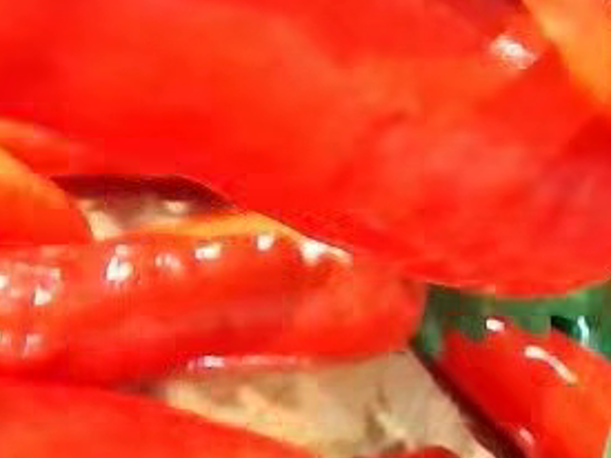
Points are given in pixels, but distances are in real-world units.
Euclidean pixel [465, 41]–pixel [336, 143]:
1.6 centimetres.
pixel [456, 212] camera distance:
7.5 centimetres.
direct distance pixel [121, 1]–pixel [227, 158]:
1.9 centimetres.
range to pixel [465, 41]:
6.4 centimetres.
